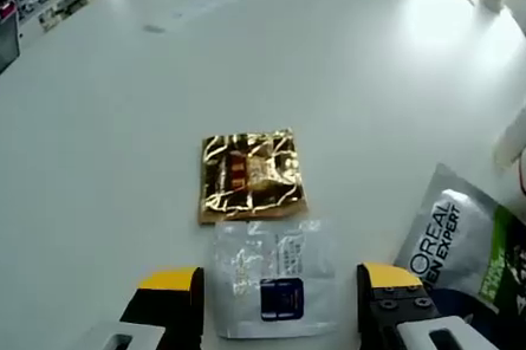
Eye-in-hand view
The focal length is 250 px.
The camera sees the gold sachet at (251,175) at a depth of 15.2 cm.
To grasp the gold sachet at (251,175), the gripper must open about 6.1 cm.
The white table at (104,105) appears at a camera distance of 20.0 cm.
